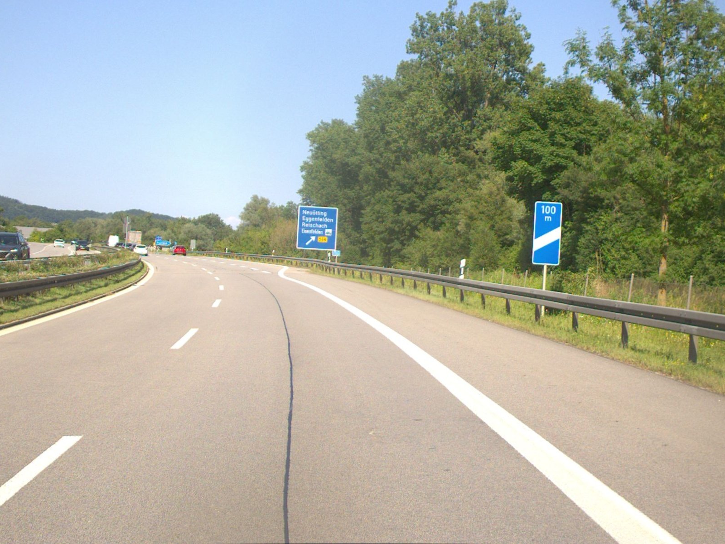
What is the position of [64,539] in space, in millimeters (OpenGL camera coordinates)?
(-1566, -1395, -8134)

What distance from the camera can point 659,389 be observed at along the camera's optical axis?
661 inches

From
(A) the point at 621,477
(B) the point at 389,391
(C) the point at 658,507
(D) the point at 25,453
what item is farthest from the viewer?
(B) the point at 389,391

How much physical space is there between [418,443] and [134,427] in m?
2.56

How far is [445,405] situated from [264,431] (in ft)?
8.96

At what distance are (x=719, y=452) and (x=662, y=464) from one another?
757mm

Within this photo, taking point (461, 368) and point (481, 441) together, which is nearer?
point (481, 441)

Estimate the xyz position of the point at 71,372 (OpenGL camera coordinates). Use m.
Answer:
(-3.52, -1.21, -18.74)

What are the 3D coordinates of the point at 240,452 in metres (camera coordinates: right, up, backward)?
(-0.90, -1.33, -11.50)

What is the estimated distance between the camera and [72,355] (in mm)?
21890

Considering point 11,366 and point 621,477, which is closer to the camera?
point 621,477

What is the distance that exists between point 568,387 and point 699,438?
15.3ft

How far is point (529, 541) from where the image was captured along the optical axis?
816cm

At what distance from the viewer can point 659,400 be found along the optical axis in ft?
50.6

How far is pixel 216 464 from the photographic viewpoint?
10.9 m

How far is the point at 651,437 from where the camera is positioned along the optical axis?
40.9 feet

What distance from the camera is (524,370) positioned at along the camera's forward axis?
19.3 meters

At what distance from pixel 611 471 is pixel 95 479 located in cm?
352

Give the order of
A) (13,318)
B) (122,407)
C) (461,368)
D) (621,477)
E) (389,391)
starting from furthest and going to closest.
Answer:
(13,318), (461,368), (389,391), (122,407), (621,477)

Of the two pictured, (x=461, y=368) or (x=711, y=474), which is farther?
(x=461, y=368)

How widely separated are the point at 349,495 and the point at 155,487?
1264 millimetres

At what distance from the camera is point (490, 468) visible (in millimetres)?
10928

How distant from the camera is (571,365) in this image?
20193mm
